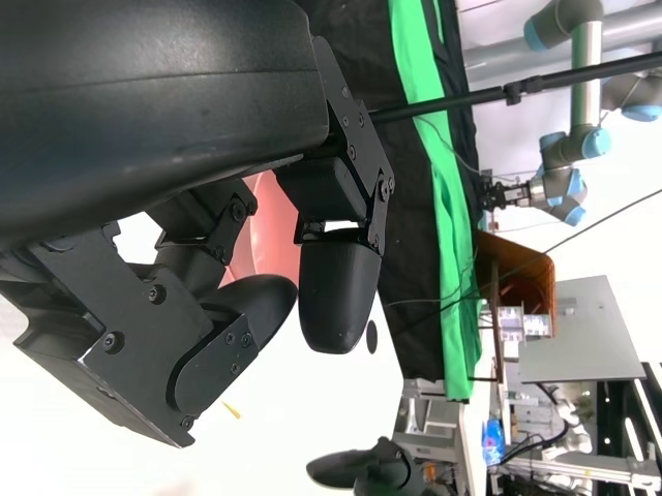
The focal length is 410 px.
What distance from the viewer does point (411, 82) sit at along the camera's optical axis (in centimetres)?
77.9

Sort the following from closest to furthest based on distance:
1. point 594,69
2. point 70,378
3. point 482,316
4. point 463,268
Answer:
point 70,378
point 594,69
point 463,268
point 482,316

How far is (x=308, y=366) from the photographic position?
482 millimetres

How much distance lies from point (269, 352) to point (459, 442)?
1067mm

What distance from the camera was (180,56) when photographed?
0.209ft

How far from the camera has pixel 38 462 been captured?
20.7cm

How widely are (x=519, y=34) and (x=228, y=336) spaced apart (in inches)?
71.97

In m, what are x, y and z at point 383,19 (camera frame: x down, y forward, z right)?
(-0.413, 0.733, 0.084)

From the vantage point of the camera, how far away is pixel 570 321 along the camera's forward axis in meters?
1.454

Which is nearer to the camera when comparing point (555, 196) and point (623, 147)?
point (555, 196)

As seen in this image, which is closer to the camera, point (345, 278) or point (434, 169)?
point (345, 278)

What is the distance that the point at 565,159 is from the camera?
46.12 inches

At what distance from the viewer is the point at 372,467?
261 mm

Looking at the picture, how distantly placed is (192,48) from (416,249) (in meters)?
0.895

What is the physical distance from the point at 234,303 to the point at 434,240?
2.753 feet

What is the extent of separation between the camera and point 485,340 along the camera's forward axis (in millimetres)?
1270

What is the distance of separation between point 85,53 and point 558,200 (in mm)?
1483

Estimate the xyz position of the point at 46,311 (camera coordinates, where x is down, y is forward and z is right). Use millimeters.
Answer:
(12, 77, -55)

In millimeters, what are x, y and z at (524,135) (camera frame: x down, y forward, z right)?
(-504, 1826, 845)

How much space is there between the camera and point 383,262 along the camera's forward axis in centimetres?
97.3

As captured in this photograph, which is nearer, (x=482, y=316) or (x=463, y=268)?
(x=463, y=268)

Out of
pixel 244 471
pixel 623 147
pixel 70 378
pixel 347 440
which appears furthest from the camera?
pixel 623 147

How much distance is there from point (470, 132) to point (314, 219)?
1137 millimetres
